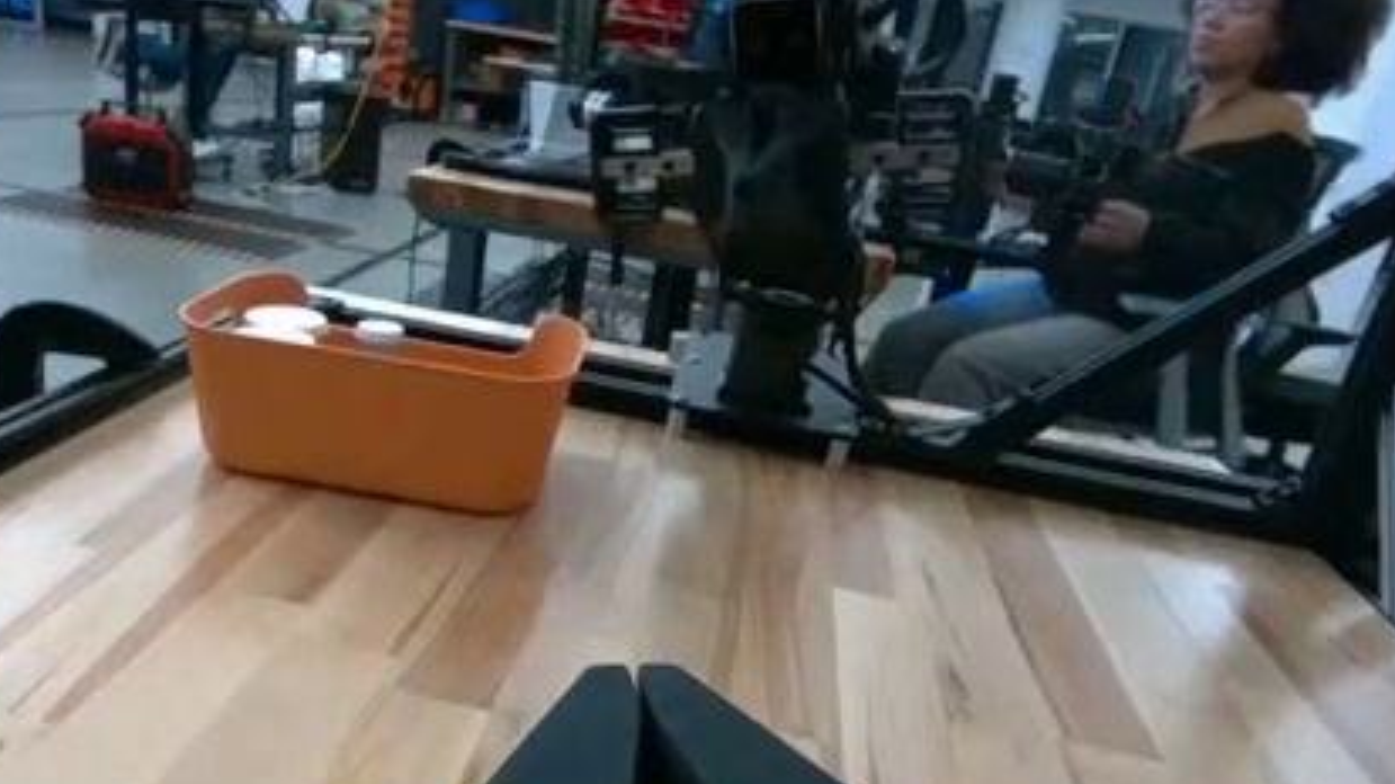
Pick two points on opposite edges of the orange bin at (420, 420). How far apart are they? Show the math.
True span ≈ 18.2 cm
Edges: (191, 363), (558, 422)
Apparent span = sqrt((558 - 191)^2 + (422 - 363)^2) = 372 px
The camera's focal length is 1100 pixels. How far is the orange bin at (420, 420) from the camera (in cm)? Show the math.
Depth = focal length * true span / apparent span = 1100 * 18.2 / 372 = 53.8 cm
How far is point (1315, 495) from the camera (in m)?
0.67
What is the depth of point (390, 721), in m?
0.39
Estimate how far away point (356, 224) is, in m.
4.96
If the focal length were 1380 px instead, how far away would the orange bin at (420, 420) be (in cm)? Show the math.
Depth = focal length * true span / apparent span = 1380 * 18.2 / 372 = 67.5 cm
